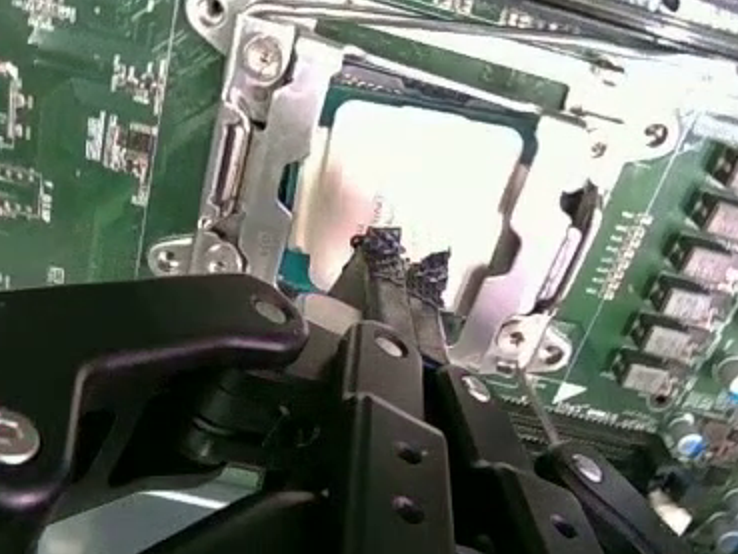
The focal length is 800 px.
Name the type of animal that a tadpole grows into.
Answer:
A frog or toad
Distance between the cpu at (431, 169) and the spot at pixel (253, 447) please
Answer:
7.5 centimeters
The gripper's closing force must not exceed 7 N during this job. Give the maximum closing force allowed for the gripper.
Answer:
7 N
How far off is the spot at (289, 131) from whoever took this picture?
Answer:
16.2 centimeters
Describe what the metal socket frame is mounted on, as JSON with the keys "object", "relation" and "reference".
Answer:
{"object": "metal socket frame", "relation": "on", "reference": "green circuit board"}
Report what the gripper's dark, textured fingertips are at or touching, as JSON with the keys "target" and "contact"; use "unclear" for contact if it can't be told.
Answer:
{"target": "silvery square processor", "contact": "unclear"}
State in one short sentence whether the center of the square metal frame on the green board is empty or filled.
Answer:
The center of the frame is filled by a shiny, silvery square chip.
